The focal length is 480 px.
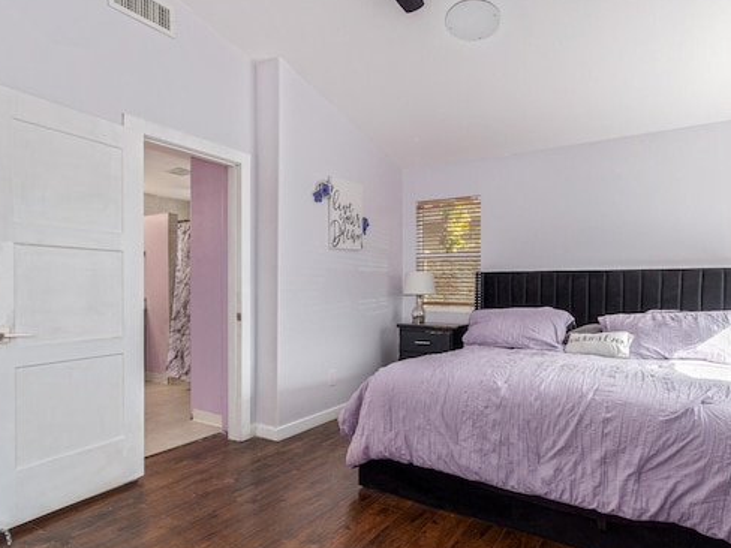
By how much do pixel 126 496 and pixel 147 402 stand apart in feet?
7.38

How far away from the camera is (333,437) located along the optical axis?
142 inches

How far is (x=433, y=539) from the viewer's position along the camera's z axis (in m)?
2.16

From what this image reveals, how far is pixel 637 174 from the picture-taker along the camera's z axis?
3941 mm

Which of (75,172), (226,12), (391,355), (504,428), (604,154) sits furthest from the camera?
(391,355)

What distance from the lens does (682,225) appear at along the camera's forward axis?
3.75 m

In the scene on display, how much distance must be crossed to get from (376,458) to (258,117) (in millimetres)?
2644

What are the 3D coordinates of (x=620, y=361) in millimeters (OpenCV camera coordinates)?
(1569, 538, 2866)

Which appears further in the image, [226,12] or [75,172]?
[226,12]

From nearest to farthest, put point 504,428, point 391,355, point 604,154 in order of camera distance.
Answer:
1. point 504,428
2. point 604,154
3. point 391,355

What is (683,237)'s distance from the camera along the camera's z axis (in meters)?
3.74

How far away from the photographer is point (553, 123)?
13.0 ft

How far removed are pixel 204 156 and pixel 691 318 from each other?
356 centimetres

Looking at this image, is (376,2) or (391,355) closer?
(376,2)

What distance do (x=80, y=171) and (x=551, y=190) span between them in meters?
3.66

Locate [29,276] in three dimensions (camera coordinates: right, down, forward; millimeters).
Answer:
(-1633, 13, 2405)

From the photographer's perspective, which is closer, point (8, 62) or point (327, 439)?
point (8, 62)

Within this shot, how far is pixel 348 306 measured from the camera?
4305mm

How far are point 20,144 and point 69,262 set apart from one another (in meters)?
0.60

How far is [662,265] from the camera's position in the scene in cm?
380

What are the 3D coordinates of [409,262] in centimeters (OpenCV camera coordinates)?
(48, -12, 515)

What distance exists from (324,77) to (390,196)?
148 centimetres

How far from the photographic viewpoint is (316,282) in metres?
3.95
